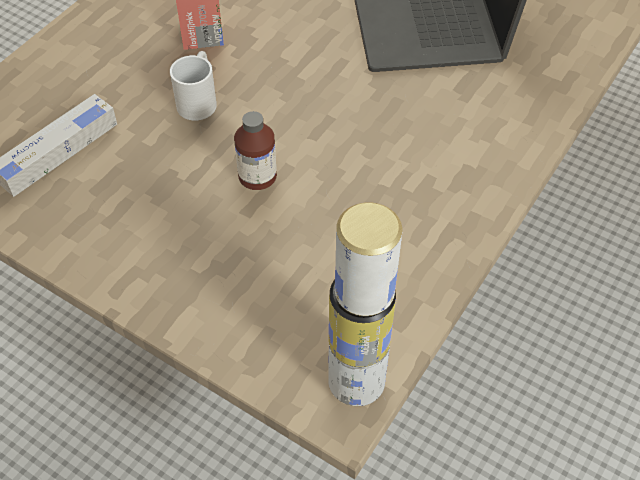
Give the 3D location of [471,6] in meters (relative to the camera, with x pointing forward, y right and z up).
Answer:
(1.592, 0.269, 0.414)

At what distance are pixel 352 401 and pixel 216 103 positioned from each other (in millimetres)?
579

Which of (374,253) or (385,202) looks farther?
(385,202)

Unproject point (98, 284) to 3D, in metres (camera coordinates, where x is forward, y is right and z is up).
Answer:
(1.261, -0.311, -0.063)

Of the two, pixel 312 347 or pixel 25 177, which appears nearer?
pixel 312 347

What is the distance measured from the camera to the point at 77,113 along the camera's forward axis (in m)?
1.401

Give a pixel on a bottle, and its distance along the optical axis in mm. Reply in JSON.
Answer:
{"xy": [255, 152], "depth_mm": 1292}

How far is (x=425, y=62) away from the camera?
59.40 inches

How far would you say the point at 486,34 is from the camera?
1550 millimetres

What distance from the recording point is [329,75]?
1507mm

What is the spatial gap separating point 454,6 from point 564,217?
0.701 meters

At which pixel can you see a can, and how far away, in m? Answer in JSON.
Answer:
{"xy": [367, 258], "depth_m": 0.882}

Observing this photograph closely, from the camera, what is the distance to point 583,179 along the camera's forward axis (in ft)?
7.087

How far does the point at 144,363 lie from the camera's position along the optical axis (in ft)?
6.123

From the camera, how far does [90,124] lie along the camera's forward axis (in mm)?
1392

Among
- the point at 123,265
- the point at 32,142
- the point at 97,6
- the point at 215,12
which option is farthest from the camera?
the point at 97,6

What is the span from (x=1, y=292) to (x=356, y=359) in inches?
46.76

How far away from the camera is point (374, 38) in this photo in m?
1.544

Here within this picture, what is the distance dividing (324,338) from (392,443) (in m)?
0.629
